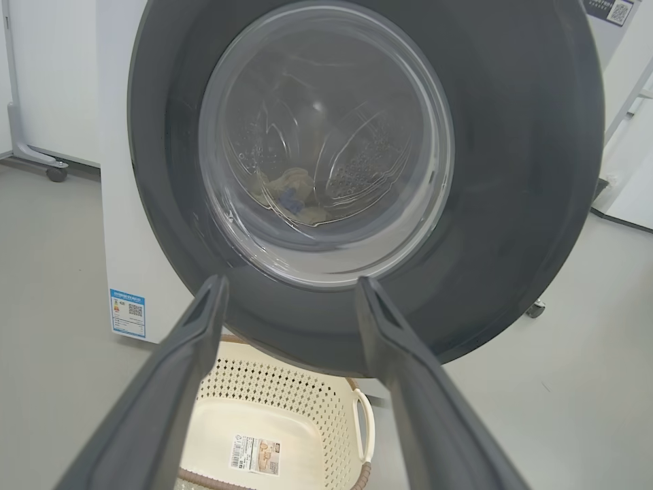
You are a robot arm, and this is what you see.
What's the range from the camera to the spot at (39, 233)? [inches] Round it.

34 inches

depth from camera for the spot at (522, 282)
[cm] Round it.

28 centimetres

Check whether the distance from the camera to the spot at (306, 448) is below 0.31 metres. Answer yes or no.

no

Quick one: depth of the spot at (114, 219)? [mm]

490 millimetres

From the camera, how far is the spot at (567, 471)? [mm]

703 millimetres

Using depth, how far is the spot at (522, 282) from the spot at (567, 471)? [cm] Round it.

68 centimetres

